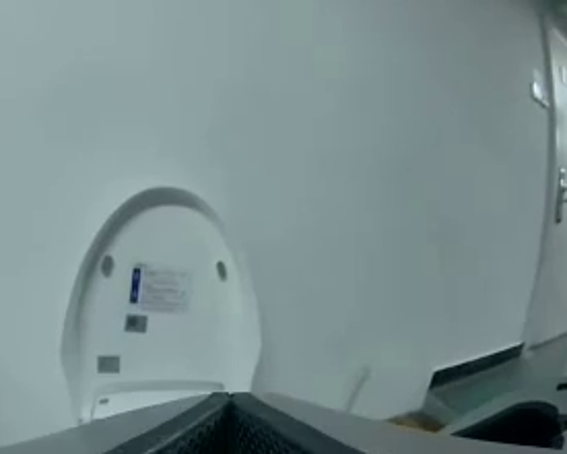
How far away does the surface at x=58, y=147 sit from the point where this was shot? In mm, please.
604

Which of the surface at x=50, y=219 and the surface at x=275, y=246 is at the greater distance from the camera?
surface at x=275, y=246

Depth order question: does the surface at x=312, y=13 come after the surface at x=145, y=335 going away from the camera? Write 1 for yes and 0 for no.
1

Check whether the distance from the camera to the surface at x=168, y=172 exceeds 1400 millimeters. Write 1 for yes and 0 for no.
0

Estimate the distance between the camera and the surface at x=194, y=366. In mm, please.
668

